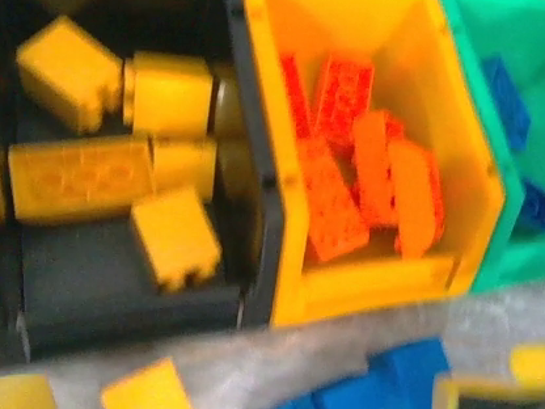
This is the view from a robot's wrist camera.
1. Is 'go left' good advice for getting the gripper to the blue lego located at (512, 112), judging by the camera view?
No.
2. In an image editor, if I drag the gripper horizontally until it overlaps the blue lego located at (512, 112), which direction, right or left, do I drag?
Right.
